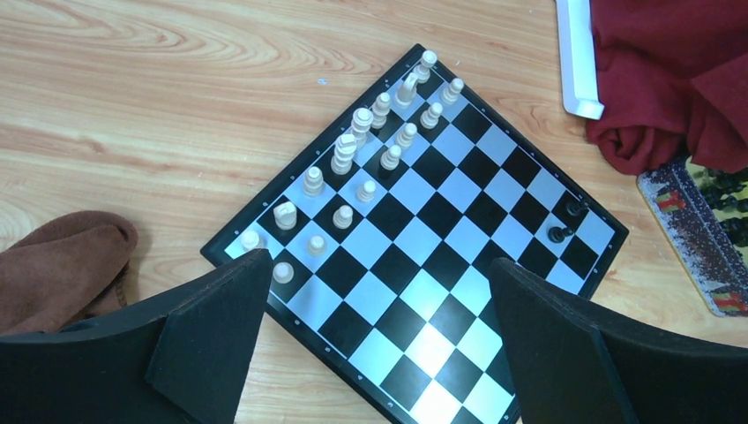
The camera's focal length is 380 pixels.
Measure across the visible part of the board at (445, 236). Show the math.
Actual size ≈ 27.6 cm
Edges: (329, 367), (529, 143)
Size in pixels = sqrt((529 - 329)^2 + (367 - 143)^2) = 300 px
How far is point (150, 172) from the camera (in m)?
0.312
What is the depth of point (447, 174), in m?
0.349
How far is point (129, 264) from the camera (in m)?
0.293
